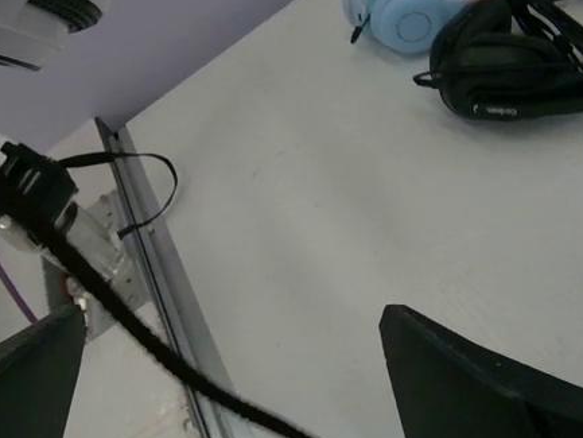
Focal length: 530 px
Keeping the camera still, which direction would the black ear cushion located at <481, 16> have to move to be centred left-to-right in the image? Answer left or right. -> Left
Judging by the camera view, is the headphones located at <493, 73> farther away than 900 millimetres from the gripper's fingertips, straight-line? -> No
